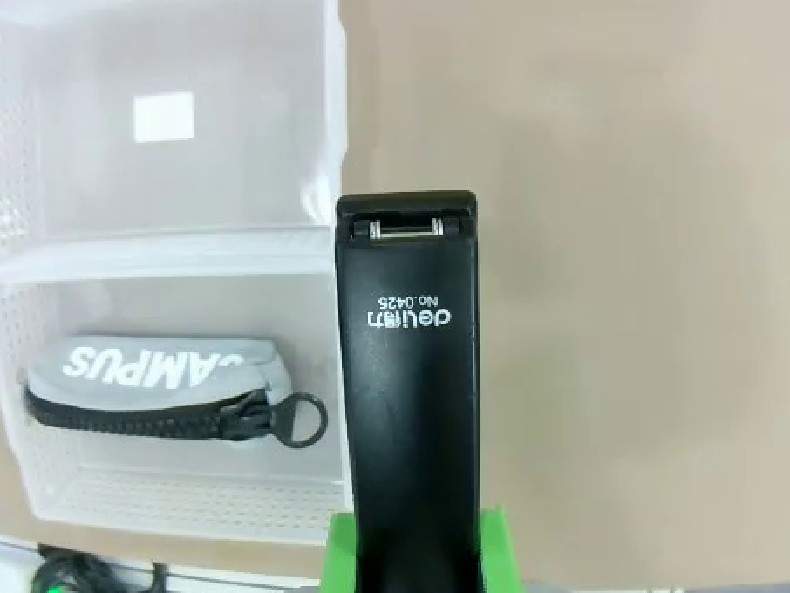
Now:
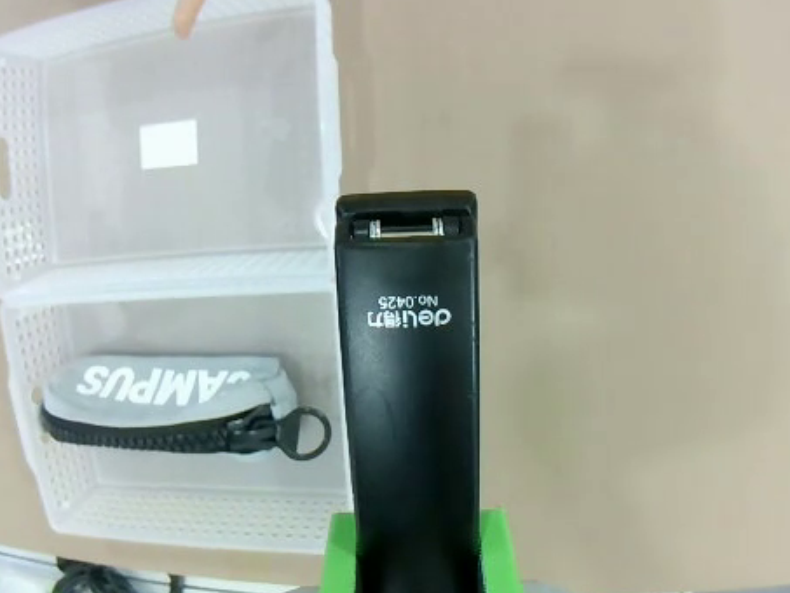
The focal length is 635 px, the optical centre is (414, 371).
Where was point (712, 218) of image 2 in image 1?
[721, 210]
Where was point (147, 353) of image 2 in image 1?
[136, 333]
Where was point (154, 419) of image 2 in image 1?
[143, 402]
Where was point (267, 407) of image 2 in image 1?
[262, 392]
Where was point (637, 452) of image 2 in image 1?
[638, 445]
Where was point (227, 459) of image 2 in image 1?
[219, 445]
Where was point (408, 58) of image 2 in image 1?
[417, 35]
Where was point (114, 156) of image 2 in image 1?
[106, 128]
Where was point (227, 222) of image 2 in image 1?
[223, 199]
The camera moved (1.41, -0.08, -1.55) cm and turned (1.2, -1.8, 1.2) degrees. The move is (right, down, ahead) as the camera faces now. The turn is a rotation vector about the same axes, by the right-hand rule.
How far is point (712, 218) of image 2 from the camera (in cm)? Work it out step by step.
Match in image 1: (721, 210)
Lens distortion: too large to triangulate
Depth by eye ≈ 44.5 cm
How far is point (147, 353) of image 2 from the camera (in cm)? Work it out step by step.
Match in image 1: (136, 333)
Lens distortion: too large to triangulate
Depth by eye ≈ 51.4 cm
